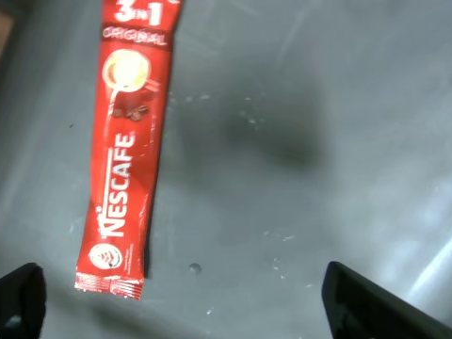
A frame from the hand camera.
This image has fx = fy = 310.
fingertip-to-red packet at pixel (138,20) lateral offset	0.017 meters left.
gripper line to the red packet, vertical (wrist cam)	0.073 meters up.
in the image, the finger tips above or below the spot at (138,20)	Below.
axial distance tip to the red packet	0.065 meters.
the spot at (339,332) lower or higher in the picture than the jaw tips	Lower.
